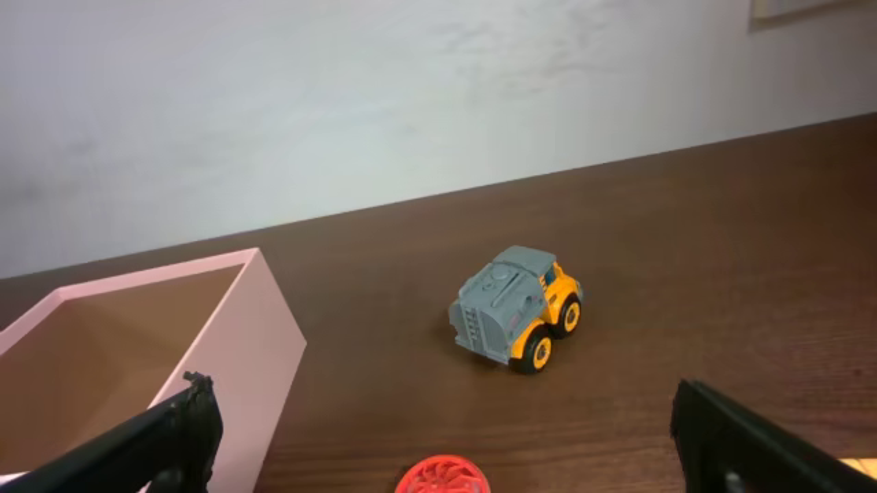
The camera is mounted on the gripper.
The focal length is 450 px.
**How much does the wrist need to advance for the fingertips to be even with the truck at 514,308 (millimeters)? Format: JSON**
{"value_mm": 169}

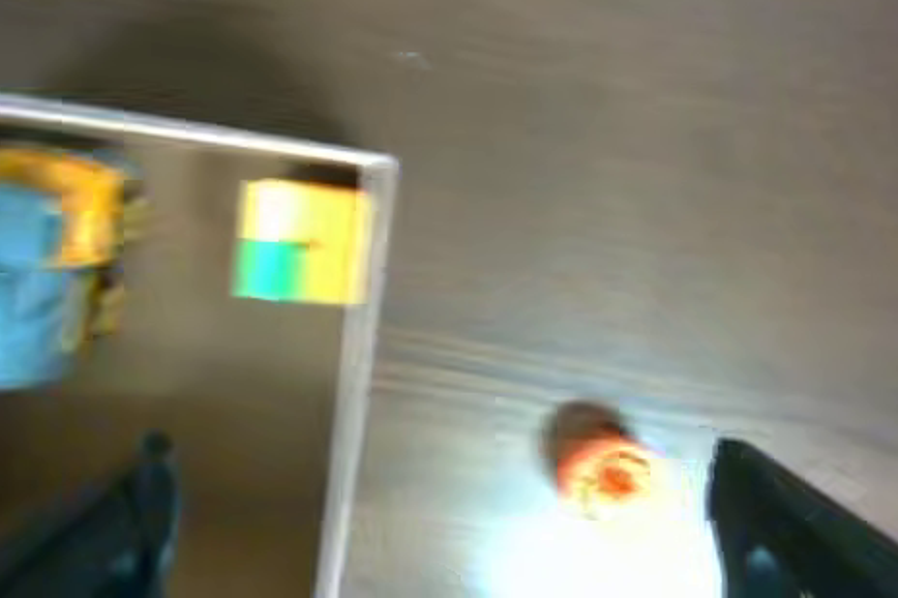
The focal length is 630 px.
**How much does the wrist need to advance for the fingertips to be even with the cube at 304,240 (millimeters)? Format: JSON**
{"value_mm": 179}

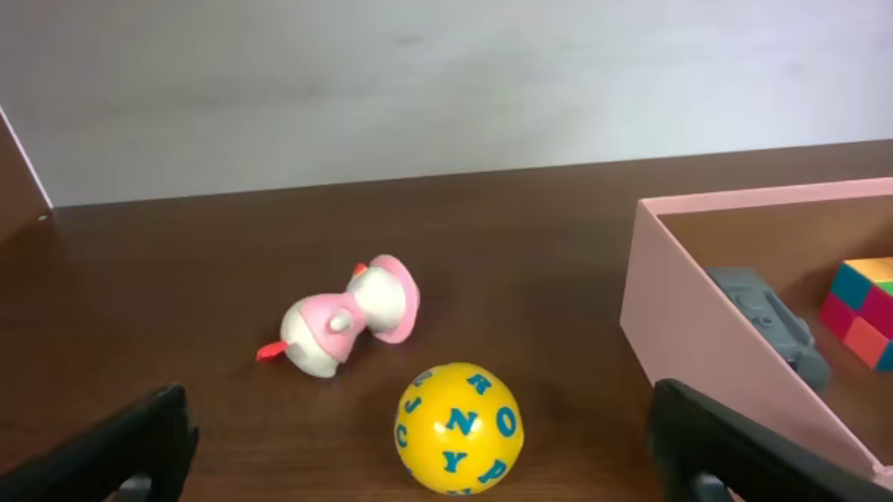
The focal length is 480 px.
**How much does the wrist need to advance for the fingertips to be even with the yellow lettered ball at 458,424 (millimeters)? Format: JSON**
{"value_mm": 94}

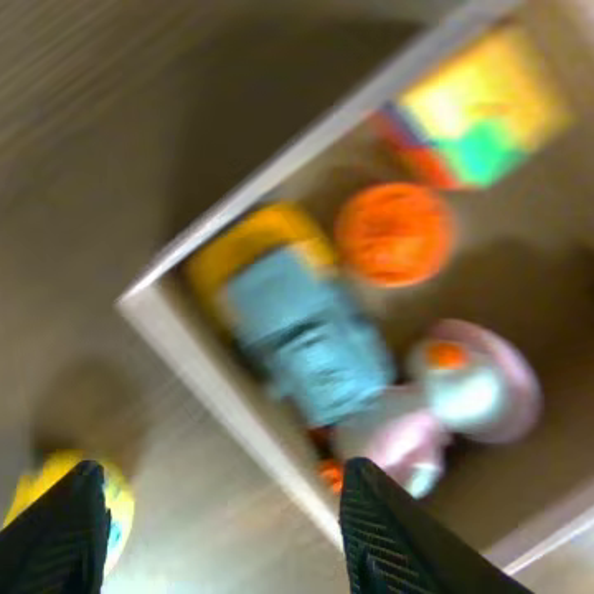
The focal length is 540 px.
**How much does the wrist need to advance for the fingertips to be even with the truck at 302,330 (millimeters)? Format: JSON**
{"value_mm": 129}

